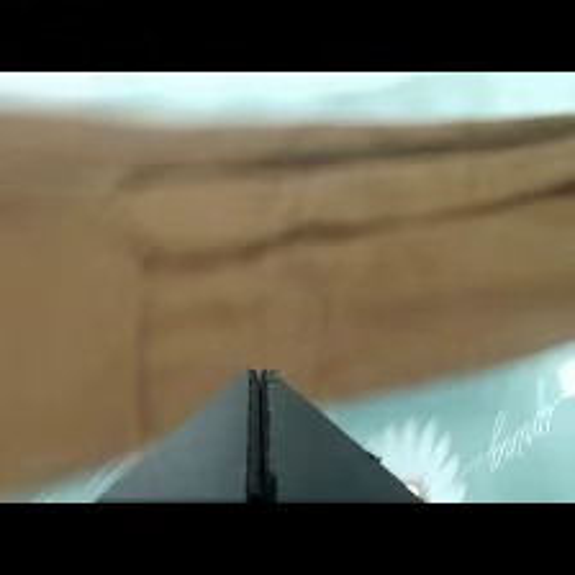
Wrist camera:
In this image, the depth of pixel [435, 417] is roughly 44.2 centimeters.
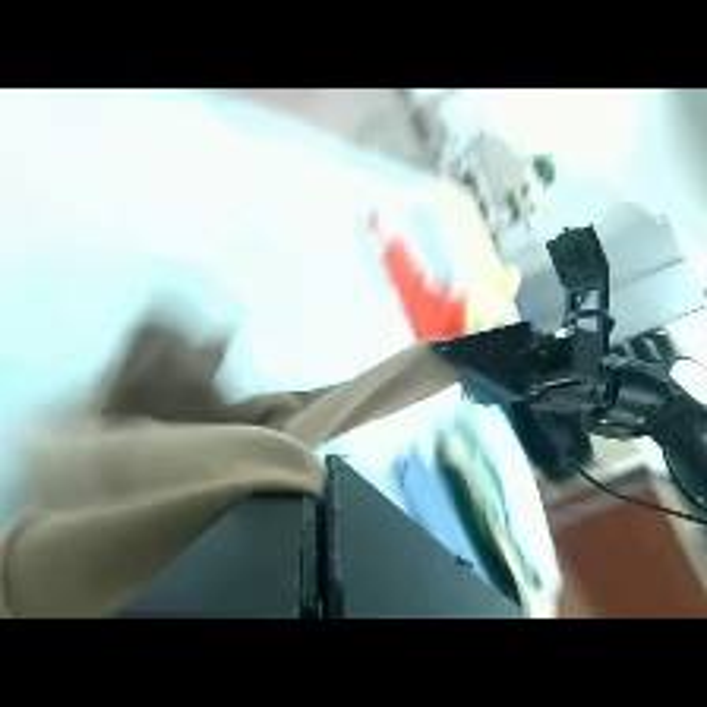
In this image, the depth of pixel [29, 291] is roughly 52.5 centimeters.
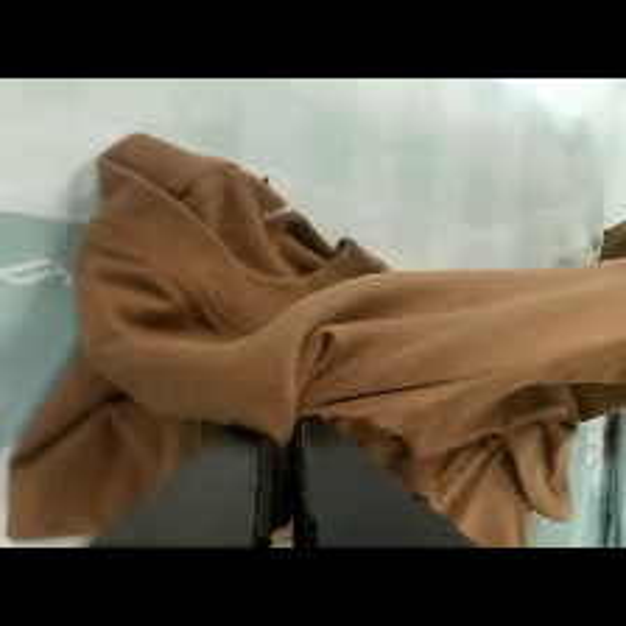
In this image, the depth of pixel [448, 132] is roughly 42.3 centimeters.
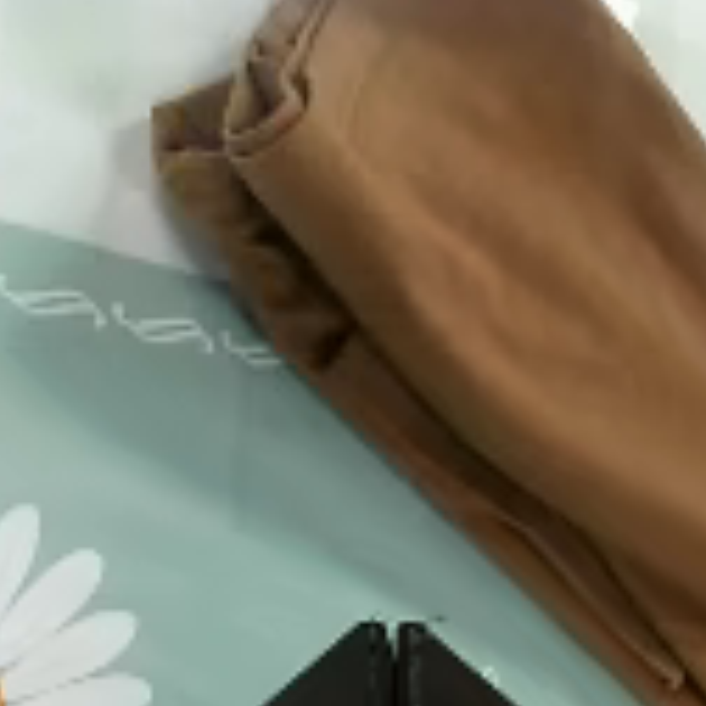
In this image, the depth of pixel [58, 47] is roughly 38.7 centimeters.
